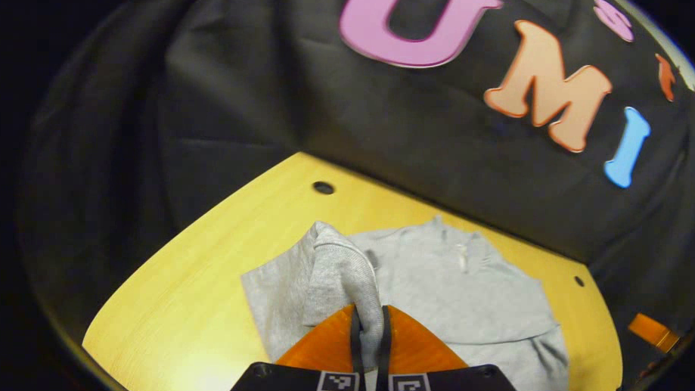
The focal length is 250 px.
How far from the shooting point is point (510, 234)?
54.5 centimetres

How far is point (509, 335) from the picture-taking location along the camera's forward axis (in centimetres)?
25.2

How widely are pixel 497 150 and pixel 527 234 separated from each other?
297 millimetres

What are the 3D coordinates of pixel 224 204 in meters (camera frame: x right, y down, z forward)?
(-0.226, 0.016, 0.405)

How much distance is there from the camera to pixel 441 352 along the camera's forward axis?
0.077 metres

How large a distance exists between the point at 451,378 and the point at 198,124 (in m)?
0.712

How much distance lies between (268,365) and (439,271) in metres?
0.369

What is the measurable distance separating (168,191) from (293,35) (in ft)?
2.012

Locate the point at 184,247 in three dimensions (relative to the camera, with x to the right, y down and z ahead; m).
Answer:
(-0.249, 0.083, 0.297)

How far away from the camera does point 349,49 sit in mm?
441

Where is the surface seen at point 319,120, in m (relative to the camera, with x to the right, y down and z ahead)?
(-0.072, -0.207, 0.565)

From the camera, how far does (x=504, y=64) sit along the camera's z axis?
34.6 cm

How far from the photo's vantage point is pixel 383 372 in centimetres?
6.7

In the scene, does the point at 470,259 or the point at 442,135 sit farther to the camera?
the point at 442,135

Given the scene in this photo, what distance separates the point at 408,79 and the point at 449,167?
24.5 centimetres

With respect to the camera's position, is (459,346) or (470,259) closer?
(459,346)

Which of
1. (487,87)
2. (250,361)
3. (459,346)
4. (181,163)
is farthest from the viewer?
(181,163)

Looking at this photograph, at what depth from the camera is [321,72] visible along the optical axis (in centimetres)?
48.7

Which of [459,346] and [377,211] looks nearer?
[459,346]

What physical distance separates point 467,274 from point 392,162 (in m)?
0.332

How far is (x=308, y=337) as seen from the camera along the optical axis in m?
0.095

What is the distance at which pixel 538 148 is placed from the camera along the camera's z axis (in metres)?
0.412

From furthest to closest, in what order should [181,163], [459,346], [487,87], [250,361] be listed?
[181,163] → [487,87] → [459,346] → [250,361]
